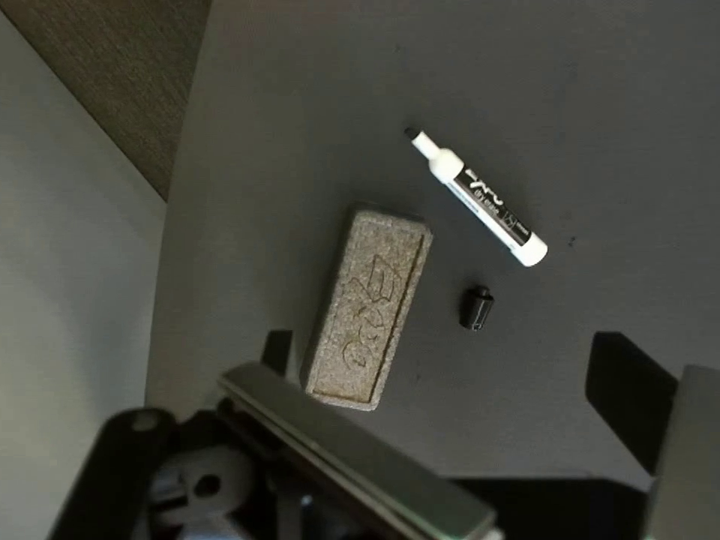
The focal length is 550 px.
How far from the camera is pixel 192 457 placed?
0.105 m

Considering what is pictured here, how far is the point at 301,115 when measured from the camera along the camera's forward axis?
32.1 cm

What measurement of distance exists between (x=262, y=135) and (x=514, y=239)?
172 millimetres

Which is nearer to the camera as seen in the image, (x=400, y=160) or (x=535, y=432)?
(x=400, y=160)

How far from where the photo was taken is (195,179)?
13.00 inches

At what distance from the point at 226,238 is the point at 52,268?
13.17 inches

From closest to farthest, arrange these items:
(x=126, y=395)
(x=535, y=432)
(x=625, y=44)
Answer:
(x=625, y=44) → (x=535, y=432) → (x=126, y=395)

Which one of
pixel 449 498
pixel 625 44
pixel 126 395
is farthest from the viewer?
pixel 126 395

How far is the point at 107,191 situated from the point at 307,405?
807 mm

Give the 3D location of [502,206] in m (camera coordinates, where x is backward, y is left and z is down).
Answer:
(-0.351, -0.089, -0.040)

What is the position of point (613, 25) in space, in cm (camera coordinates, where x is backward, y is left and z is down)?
(-32.3, -14.6, -14.1)

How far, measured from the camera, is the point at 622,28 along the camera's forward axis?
324 mm

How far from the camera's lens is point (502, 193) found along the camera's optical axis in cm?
35.1

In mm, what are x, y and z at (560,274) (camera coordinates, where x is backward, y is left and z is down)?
(-375, -135, 3)

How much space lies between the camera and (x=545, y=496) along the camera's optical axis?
0.091m

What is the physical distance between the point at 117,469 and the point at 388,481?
0.045 meters

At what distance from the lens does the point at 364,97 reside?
0.321m

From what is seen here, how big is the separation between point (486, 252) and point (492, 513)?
29.9cm

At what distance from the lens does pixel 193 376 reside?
0.368 meters

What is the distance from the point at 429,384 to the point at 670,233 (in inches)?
7.51

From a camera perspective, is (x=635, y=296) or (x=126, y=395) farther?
(x=126, y=395)

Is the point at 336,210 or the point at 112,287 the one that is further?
the point at 112,287

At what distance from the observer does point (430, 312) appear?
14.76 inches
